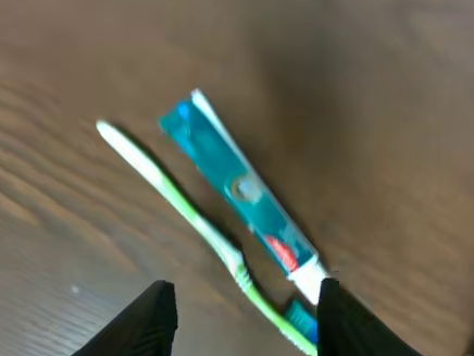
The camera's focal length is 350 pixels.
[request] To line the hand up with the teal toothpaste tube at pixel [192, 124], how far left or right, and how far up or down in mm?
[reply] Left 27 mm; up 3 mm
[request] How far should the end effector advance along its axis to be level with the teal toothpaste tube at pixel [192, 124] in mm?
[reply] 137 mm
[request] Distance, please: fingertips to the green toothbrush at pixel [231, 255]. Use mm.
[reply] 112 mm
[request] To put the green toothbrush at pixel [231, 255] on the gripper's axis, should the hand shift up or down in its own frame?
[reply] Down
